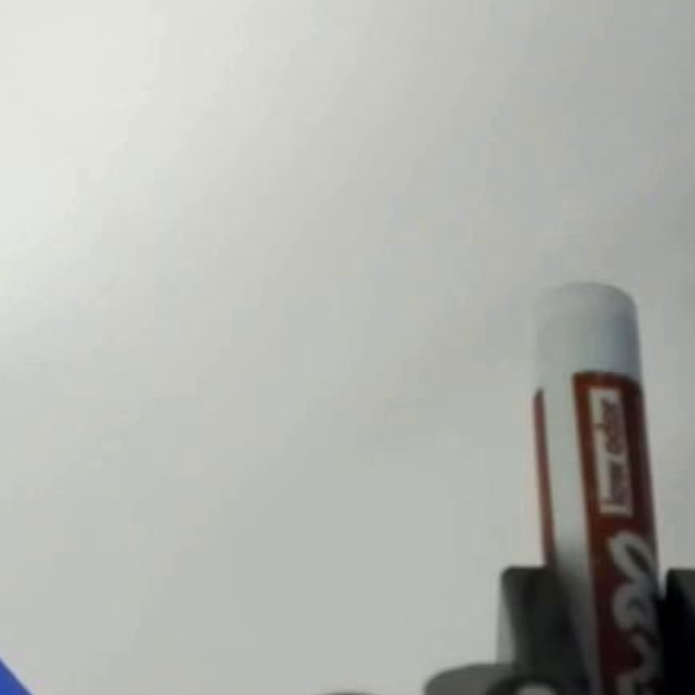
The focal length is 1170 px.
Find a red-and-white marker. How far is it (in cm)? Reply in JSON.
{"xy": [599, 550], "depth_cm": 16.4}
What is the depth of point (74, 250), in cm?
33.4
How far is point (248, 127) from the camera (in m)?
0.314
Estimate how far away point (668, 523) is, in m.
0.340
